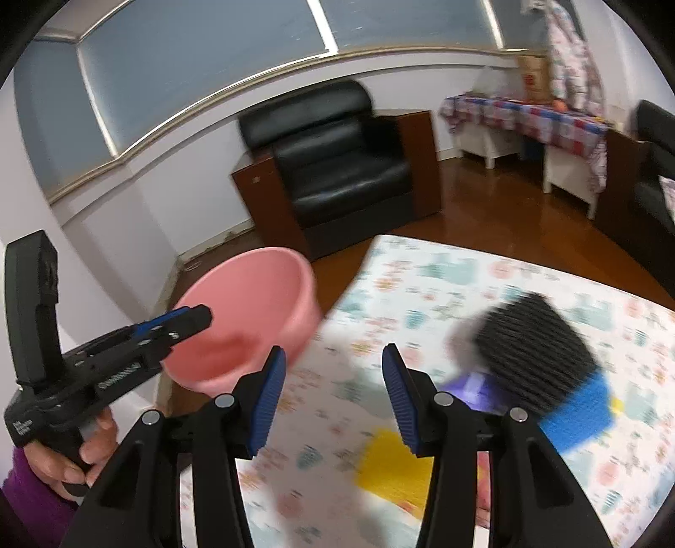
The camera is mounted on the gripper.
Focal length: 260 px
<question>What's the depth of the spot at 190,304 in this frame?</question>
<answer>I'd estimate 34.9 centimeters.</answer>
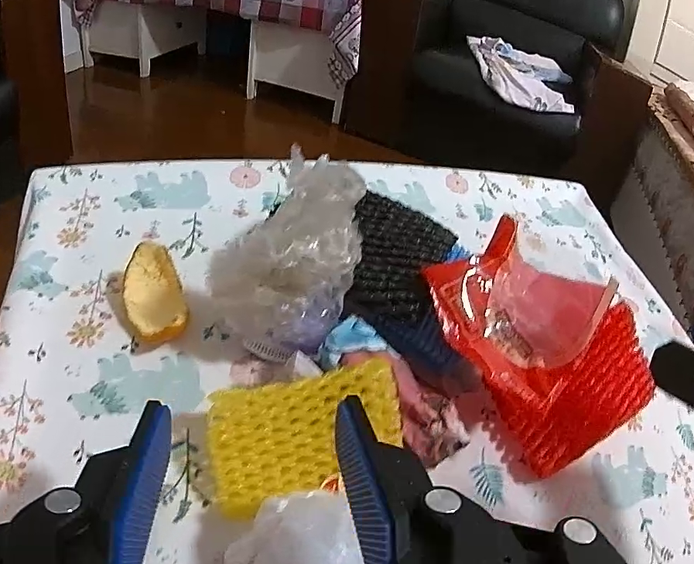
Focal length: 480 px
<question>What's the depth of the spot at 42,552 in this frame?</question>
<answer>I'd estimate 5.3 centimeters.</answer>
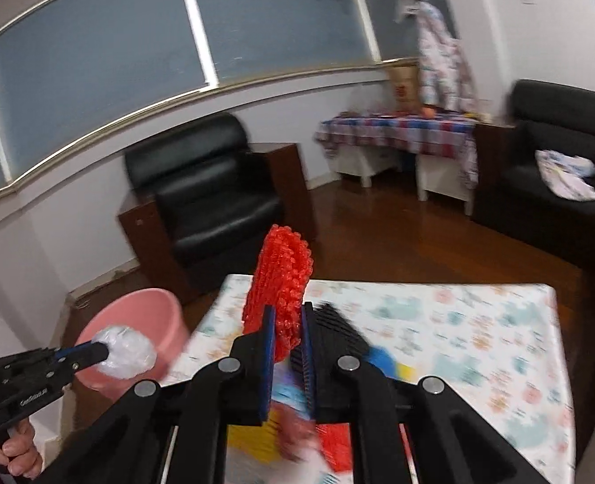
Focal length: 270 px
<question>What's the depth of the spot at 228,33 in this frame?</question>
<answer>I'd estimate 145.9 centimeters.</answer>
